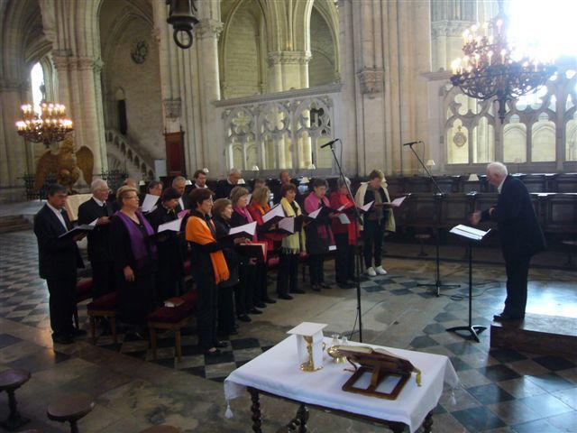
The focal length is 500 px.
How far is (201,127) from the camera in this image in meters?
14.1

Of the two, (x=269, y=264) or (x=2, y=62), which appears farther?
(x=2, y=62)

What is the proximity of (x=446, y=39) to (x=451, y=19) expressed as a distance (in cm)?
63

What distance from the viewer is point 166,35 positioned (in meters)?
13.7

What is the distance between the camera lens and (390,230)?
7.64 m

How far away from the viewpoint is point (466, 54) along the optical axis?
769 centimetres

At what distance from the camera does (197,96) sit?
1395 centimetres

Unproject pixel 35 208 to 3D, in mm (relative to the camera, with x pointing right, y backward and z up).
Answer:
(-8848, -17406, 268)

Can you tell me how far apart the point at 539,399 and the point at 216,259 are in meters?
2.80

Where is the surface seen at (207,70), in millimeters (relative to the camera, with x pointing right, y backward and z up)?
(-2221, -13695, 4008)

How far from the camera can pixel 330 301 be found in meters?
6.23

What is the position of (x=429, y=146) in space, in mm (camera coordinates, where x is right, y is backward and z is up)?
(3148, -11102, 1559)

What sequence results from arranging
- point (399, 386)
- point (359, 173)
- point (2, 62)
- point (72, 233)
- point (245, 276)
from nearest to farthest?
1. point (399, 386)
2. point (72, 233)
3. point (245, 276)
4. point (359, 173)
5. point (2, 62)

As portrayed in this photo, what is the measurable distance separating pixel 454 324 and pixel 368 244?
2407mm

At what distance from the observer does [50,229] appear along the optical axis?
504cm

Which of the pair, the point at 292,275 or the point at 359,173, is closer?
the point at 292,275

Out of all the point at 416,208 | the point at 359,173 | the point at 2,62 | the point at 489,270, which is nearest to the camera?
the point at 489,270

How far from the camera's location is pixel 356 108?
11352mm

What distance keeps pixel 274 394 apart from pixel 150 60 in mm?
24428

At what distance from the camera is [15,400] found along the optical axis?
3596mm

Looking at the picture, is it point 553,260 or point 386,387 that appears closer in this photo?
point 386,387

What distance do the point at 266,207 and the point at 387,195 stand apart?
207 cm

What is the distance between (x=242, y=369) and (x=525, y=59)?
664 cm
